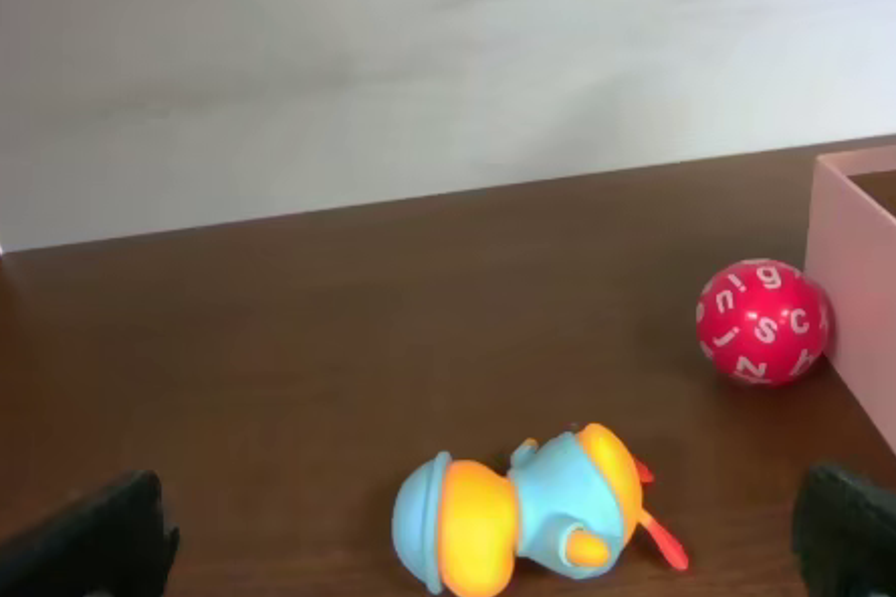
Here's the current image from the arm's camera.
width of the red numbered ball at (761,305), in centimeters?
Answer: About 6.2 cm
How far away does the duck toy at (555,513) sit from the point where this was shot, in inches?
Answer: About 9.8 in
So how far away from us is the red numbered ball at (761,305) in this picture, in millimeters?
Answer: About 319 mm
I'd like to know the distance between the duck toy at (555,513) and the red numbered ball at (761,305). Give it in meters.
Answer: About 0.149 m
